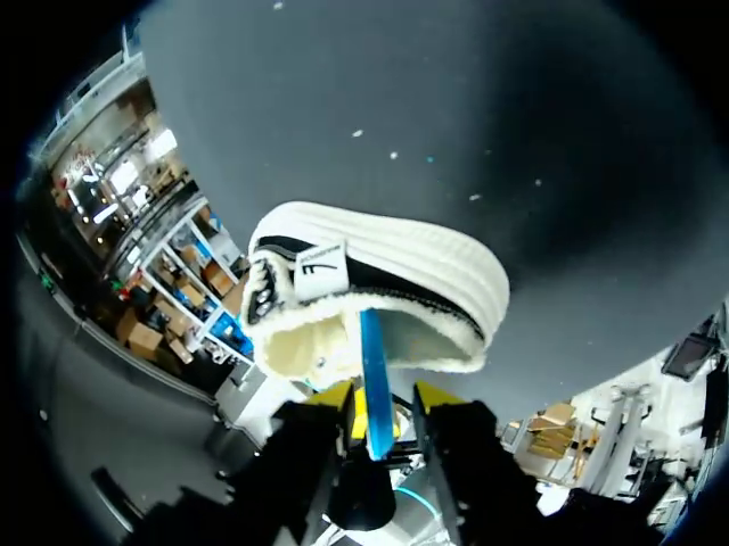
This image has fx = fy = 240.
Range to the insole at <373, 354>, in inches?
4.1 inches

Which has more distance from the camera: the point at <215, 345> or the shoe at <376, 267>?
The point at <215, 345>

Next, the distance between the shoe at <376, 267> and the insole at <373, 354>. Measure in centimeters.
4.5 centimeters

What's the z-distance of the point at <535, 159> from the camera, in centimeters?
6.4 centimeters

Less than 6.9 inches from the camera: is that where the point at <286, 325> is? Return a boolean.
True

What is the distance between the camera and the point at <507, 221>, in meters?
0.093 meters

